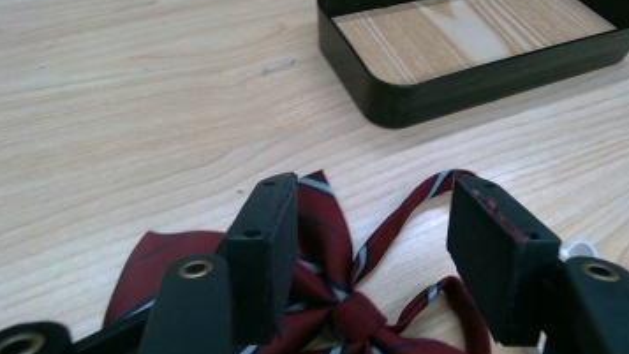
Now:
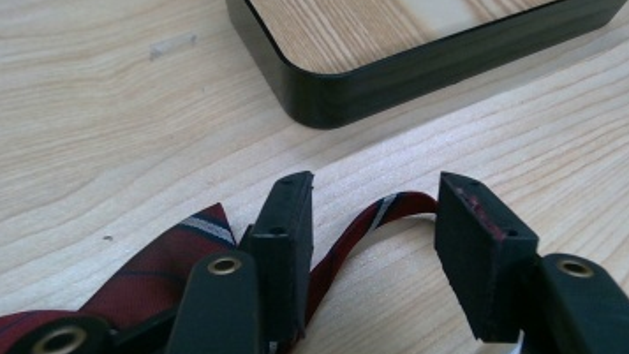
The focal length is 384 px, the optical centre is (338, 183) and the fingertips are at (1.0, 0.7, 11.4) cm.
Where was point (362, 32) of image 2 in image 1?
[421, 60]
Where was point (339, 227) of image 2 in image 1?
[400, 197]
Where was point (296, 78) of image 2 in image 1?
[376, 89]
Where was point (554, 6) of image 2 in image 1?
[573, 44]
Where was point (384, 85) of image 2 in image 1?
[440, 97]
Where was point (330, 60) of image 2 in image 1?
[399, 78]
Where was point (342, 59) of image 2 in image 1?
[407, 78]
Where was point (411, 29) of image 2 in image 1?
[458, 58]
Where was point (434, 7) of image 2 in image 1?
[477, 44]
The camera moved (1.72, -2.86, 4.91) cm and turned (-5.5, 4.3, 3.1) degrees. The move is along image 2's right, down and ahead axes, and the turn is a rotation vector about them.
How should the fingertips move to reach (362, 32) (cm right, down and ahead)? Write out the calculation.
Match in image 1: (421, 60)
Lens distortion: small
Without the rotation = (421, 60) rotated by (5.5, -4.3, -3.1) degrees = (386, 16)
Disparity in x = 386 − 362 = 24 px
Pixels from centre = 386 − 338 = 48 px
Depth = (focal length × move right − pixels from centre × move ahead) ÷ disparity = (384 × 1.72 − 48 × 4.91) ÷ 24 = (660.48 − 235.68) ÷ 24 = 424.8 ÷ 24 = 17.7 cm
Right of the camera = (x − centre x) × depth ÷ focal length = (362 − 338) × 17.7 ÷ 384 = 1.1 cm
Down from the camera = (y − centre y) × depth ÷ focal length = (32 − 183) × 17.7 ÷ 384 = -7.0 cm
Offset = (right, down, depth) − fingertips = (1.1, -7.0, 17.7) − (1.0, 0.7, 11.4) = (0.1, -7.7, 6.3) cm
Between the fingers? no
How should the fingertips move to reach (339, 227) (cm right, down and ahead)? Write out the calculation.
Match in image 1: (400, 197)
Lens distortion: small
Without the rotation = (400, 197) rotated by (5.5, -4.3, -3.1) degrees = (370, 158)
Disparity in y = 158 − 227 = -69 px
Pixels from centre = 158 − 183 = -25 px
Depth = (focal length × move down − pixels from centre × move ahead) ÷ disparity = (384 × (-2.86) − (-25) × 4.91) ÷ (-69) = (-1098.24 − (-122.75)) ÷ (-69) = -975.49 ÷ (-69) = 14.1 cm
Right of the camera = (x − centre x) × depth ÷ focal length = (339 − 338) × 14.1 ÷ 384 = 0.0 cm
Down from the camera = (y − centre y) × depth ÷ focal length = (227 − 183) × 14.1 ÷ 384 = 1.6 cm
Offset = (right, down, depth) − fingertips = (0.0, 1.6, 14.1) − (1.0, 0.7, 11.4) = (-1.0, 0.9, 2.7) cm
Between the fingers? no
